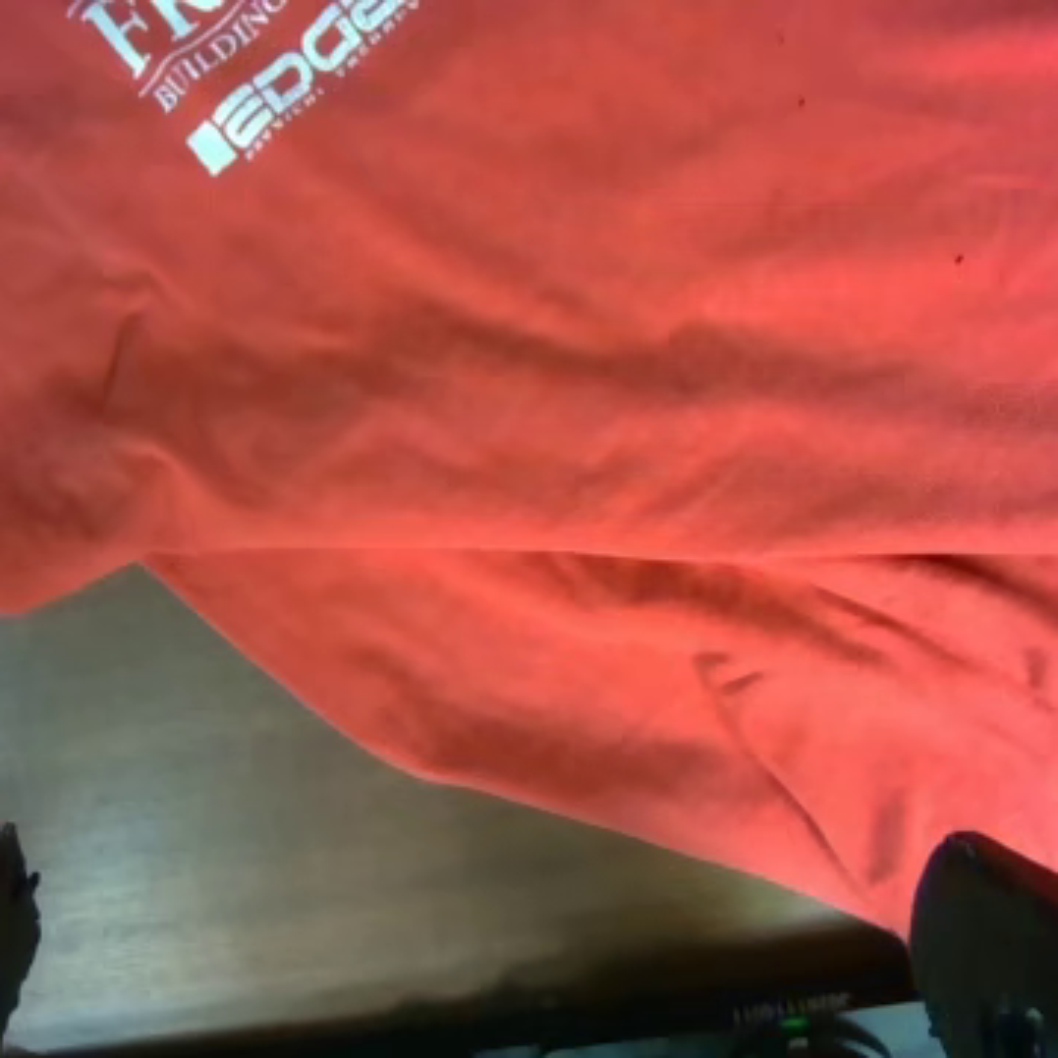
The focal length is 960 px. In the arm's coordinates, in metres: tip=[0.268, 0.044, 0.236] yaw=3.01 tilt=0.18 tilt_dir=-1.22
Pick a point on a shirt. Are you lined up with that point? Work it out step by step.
Shirt: at (658, 384)
Going straight down, the gripper lands at: (537, 442)
Error right in the image ~ 0.041 m
Error up in the image ~ 0.021 m
Image right, in the arm's axes = (cos(yaw), sin(yaw)) = (cos(3.01), sin(3.01)) = (-0.991, 0.131)
Image up, in the arm's axes = (-sin(yaw), cos(yaw)) = (-0.131, -0.991)
Move = error right * image right + error up * image up = 0.041 * (-0.991, 0.131) + 0.021 * (-0.131, -0.991) = (-0.043, -0.015) m
Goal = tip + move = (0.268, 0.044) + (-0.043, -0.015) = (0.225, 0.029) m
Length of the move = sqrt((-0.043)**2 + (-0.015)**2) = 0.046 m
Lined up (within 0.02 m)? 0.046 >= 0.02, so no
